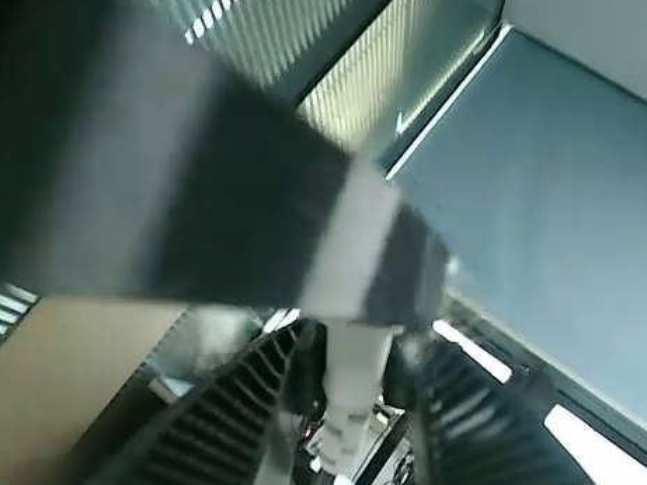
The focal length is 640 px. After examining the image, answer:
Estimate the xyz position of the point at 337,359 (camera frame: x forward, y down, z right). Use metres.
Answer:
(0.123, 0.022, 0.003)

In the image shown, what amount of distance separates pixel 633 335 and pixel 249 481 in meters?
1.718

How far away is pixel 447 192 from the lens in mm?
1787

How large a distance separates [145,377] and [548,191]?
44.98 inches

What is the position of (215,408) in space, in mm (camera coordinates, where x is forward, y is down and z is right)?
(102, 26, -17)

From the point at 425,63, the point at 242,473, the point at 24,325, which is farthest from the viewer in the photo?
the point at 425,63

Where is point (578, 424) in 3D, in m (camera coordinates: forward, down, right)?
(2.237, 0.643, 0.904)

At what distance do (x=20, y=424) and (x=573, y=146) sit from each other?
1486 mm

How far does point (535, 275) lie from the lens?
5.522 ft

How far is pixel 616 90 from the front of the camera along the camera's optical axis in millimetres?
1786

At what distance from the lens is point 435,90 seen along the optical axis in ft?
5.561

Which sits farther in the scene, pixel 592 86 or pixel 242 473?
pixel 592 86

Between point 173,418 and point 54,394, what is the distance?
42.45 inches

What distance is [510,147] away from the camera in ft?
5.867

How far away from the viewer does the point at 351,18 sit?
115.1 centimetres

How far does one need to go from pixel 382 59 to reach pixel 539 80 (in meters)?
0.719

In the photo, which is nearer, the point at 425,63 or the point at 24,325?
the point at 24,325

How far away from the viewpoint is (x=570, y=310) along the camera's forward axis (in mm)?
1642

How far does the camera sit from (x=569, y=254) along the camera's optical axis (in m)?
1.681

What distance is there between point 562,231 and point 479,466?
5.683 feet

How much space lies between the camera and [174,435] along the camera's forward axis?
3.78 inches

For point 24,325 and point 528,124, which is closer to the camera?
point 24,325

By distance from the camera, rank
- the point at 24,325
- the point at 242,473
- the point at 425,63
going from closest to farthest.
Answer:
the point at 242,473
the point at 24,325
the point at 425,63
